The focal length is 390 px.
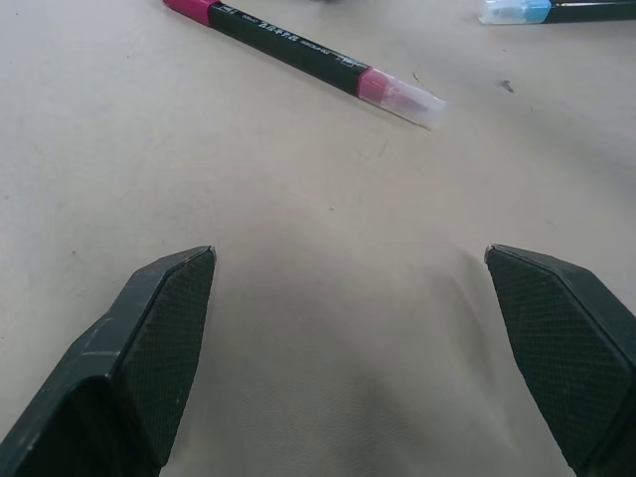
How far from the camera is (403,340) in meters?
0.100

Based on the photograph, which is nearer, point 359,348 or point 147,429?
point 147,429

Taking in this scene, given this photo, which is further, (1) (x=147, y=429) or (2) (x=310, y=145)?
(2) (x=310, y=145)

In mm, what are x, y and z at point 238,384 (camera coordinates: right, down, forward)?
(-19, 34, 92)

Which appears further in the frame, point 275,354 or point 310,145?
point 310,145

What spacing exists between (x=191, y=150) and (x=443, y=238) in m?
0.085

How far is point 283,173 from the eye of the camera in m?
0.128

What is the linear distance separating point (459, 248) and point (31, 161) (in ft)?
0.443

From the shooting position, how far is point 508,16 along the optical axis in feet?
0.616

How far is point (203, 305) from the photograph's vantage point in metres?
0.086

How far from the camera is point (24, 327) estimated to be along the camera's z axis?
0.097 metres

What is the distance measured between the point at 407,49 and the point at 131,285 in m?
0.151

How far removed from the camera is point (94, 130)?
0.435 ft

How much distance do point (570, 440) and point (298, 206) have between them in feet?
0.283

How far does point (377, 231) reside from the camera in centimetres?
11.8

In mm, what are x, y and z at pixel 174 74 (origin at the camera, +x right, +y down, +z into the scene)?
(-55, -64, 151)

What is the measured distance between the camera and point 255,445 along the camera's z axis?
8.6 cm

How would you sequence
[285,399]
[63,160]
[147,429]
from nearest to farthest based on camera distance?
1. [147,429]
2. [285,399]
3. [63,160]

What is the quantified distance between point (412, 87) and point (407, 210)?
0.052 m

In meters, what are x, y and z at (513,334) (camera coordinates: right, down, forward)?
(0.043, 0.020, 0.086)

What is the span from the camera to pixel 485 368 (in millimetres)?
98

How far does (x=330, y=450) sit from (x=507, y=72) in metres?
0.163

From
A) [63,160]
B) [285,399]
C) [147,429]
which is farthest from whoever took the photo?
[63,160]
